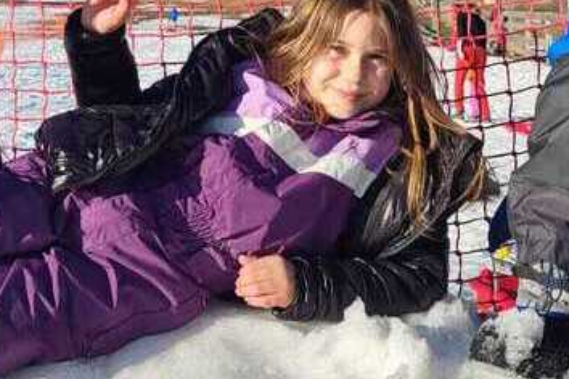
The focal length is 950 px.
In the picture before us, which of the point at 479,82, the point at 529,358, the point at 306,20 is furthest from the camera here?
the point at 479,82

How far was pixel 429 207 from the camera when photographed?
2446mm

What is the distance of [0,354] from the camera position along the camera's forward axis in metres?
2.07

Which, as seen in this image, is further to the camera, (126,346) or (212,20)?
(212,20)

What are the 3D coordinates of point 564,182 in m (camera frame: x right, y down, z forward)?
(0.61, -0.02, 2.04)

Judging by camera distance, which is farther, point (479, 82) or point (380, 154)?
point (479, 82)

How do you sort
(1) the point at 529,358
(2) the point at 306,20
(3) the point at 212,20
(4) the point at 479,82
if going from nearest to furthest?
(1) the point at 529,358
(2) the point at 306,20
(4) the point at 479,82
(3) the point at 212,20

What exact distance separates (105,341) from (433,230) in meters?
0.87

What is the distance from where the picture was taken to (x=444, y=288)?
8.08 feet

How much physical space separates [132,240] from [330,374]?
573 mm

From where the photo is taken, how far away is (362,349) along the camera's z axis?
2.21 m

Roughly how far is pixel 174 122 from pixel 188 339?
55cm

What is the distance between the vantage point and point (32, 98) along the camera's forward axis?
9296 mm

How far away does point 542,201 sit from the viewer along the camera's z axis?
6.77 ft

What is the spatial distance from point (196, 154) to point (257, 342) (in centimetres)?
52

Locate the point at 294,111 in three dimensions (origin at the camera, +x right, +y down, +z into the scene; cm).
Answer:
(3, -21, 252)

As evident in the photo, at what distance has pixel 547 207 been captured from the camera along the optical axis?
2053 millimetres

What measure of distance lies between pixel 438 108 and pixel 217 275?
0.74m

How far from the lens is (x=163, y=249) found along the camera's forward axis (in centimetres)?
231

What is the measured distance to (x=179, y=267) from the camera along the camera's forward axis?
2322 millimetres

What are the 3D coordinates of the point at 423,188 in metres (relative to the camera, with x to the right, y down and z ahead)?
(0.36, 0.00, 2.45)

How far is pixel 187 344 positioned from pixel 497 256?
1.07m

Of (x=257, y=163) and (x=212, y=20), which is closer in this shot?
(x=257, y=163)
